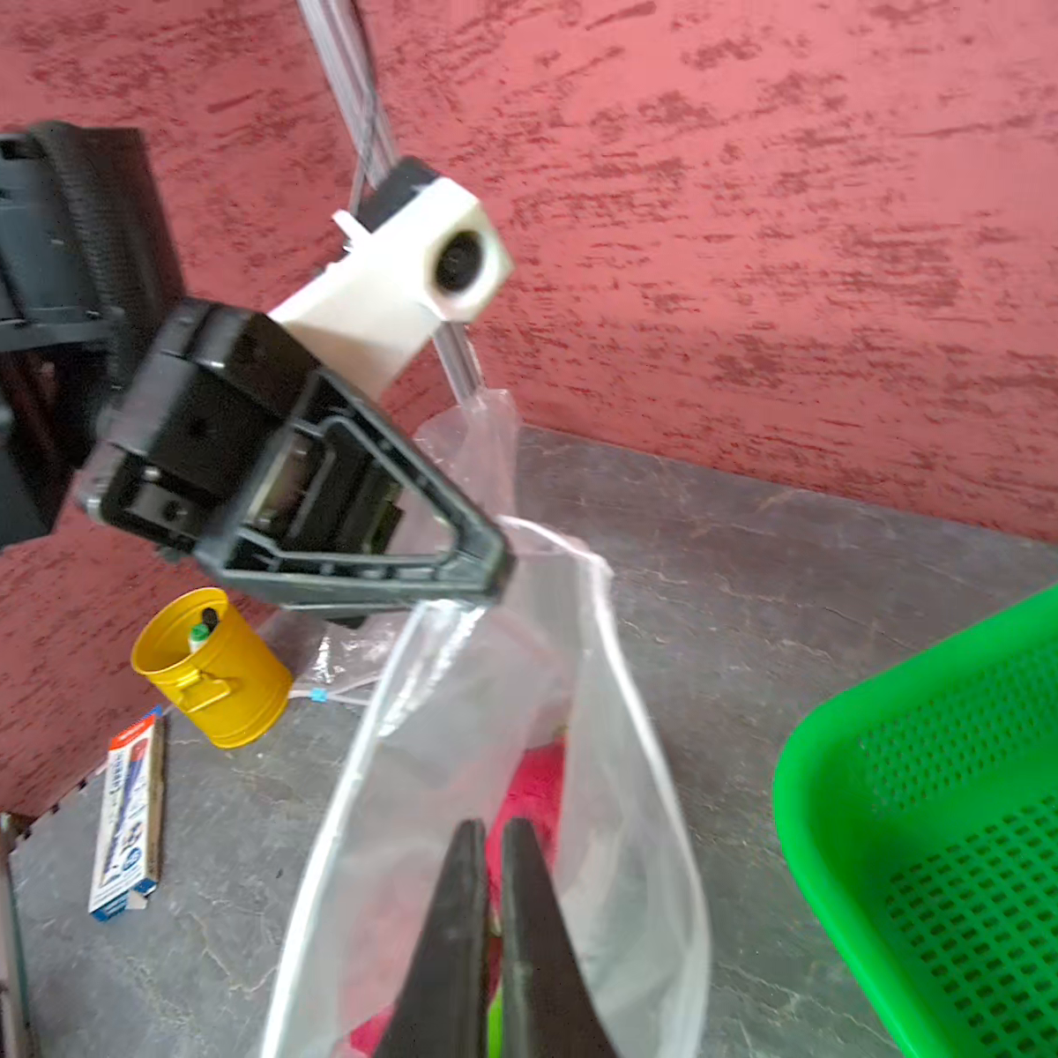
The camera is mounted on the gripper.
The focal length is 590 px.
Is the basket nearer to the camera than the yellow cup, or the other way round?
The basket is closest.
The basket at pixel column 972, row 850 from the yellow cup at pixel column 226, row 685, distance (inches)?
That's roughly 21.4 in.
